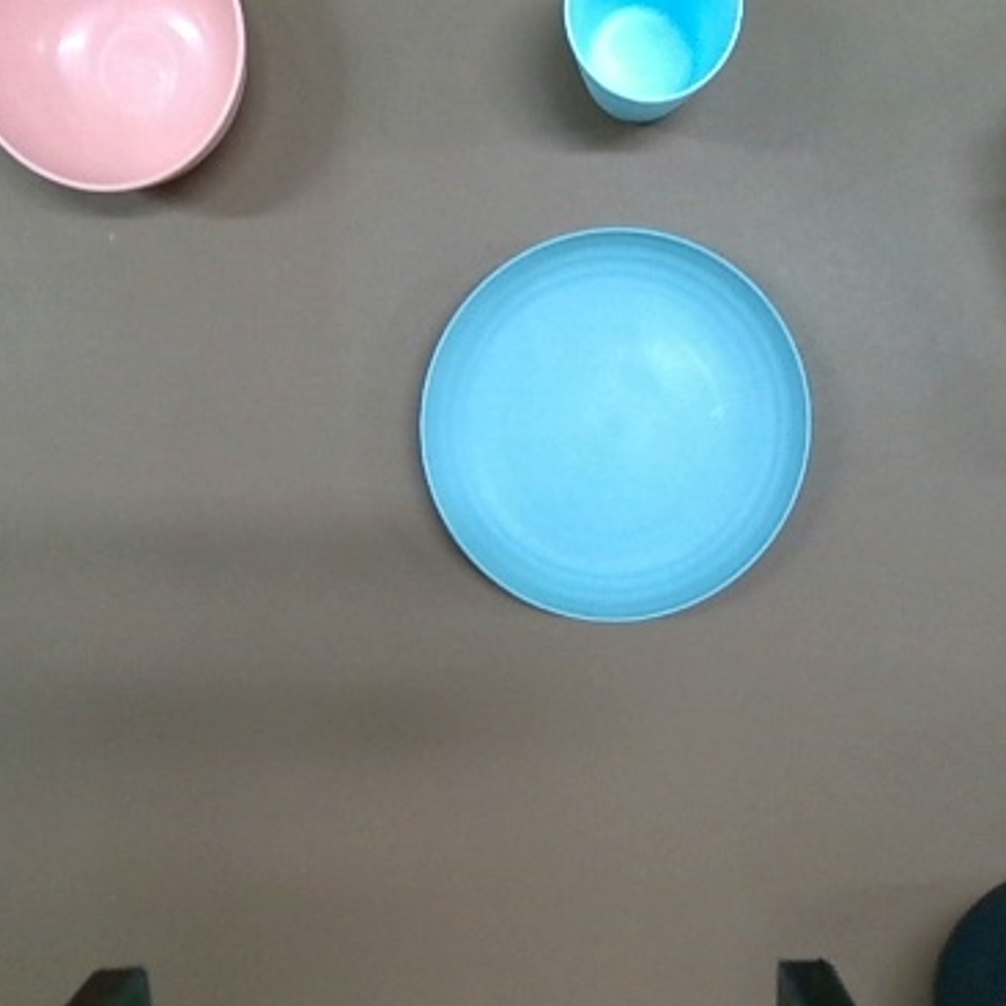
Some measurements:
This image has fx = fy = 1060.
[request] Would the blue plate at (615, 396) turn out too wide for fingers spreading to 10 centimetres?
A) No B) Yes
[reply] B) Yes
[request] Measured from the camera's view, what's the offset of the pink plate at (97, 37) from the blue plate at (615, 396) in left/right, up/down and forward/back?
A) 25.8 centimetres to the left, 17.2 centimetres up, 3.6 centimetres back B) 25.8 centimetres to the right, 17.2 centimetres up, 3.6 centimetres back C) 25.8 centimetres to the left, 17.2 centimetres down, 3.6 centimetres back D) 25.8 centimetres to the right, 17.2 centimetres down, 3.6 centimetres back
[reply] A) 25.8 centimetres to the left, 17.2 centimetres up, 3.6 centimetres back
